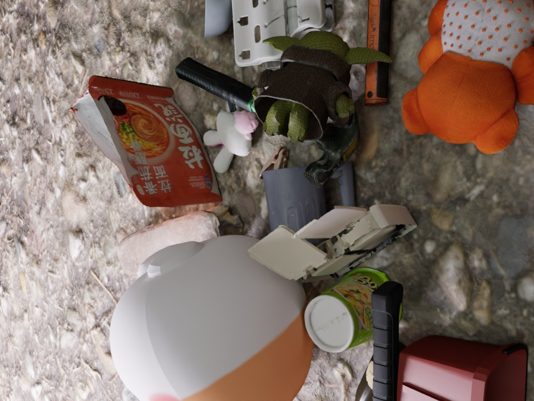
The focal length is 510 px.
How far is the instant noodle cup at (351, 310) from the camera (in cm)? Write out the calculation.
Edges: (314, 344), (386, 274)
Actual size parallel to the image plane ≈ 12.8 cm
Apparent size = √((386 - 314)² + (344 - 274)²) = 100 px
Depth = focal length × actual size / apparent size = 510 × 12.8 / 100 = 65.3 cm
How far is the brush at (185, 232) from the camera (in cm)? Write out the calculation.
Edges: (120, 264), (238, 216)
Actual size parallel to the image plane ≈ 21.5 cm
Apparent size = √((238 - 120)² + (264 - 216)²) = 127 px
Depth = focal length × actual size / apparent size = 510 × 21.5 / 127 = 86.3 cm
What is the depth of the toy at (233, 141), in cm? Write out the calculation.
Edges: (223, 110), (223, 173)
Actual size parallel to the image plane ≈ 9.6 cm
Apparent size = 173 - 110 = 63 px
Depth = focal length × actual size / apparent size = 510 × 9.6 / 63 = 77.7 cm
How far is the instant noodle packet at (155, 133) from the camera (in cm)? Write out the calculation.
Edges: (102, 76), (200, 204)
Actual size parallel to the image plane ≈ 25.2 cm
Apparent size = √((200 - 102)² + (204 - 76)²) = 161 px
Depth = focal length × actual size / apparent size = 510 × 25.2 / 161 = 79.8 cm
